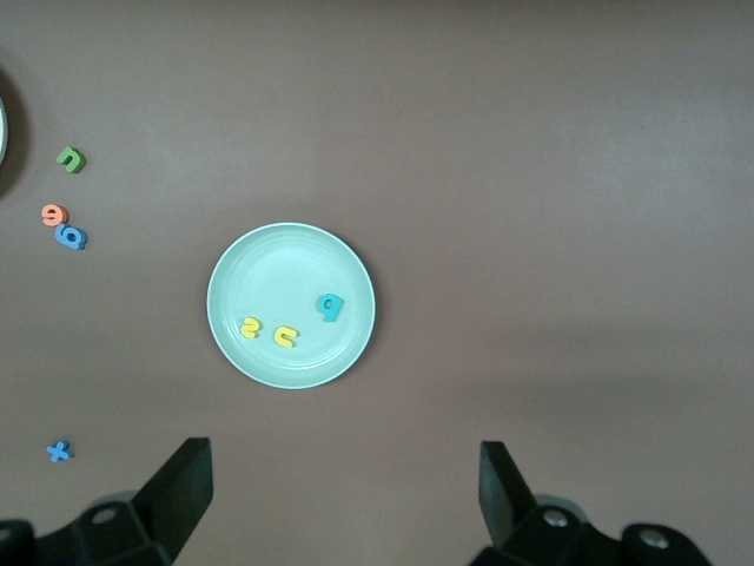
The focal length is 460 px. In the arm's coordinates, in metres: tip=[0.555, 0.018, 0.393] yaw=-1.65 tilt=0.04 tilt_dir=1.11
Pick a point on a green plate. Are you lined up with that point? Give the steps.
Green plate: pixel (271, 265)
Where the gripper would land: (378, 300)
Error right in the image ~ -0.128 m
Error up in the image ~ 0.044 m
Image right, in the arm's axes = (cos(yaw), sin(yaw)) = (cos(-1.65), sin(-1.65)) = (-0.079, -0.997)
Image up, in the arm's axes = (-sin(yaw), cos(yaw)) = (0.997, -0.079)
Move = error right * image right + error up * image up = -0.128 * (-0.079, -0.997) + 0.044 * (0.997, -0.079) = (0.054, 0.124) m
New position = tip + move = (0.555, 0.018) + (0.054, 0.124) = (0.609, 0.142) m
Distance to move = sqrt(0.054**2 + 0.124**2) = 0.135 m
Lined up (within 0.02 m)? 0.135 >= 0.02, so no
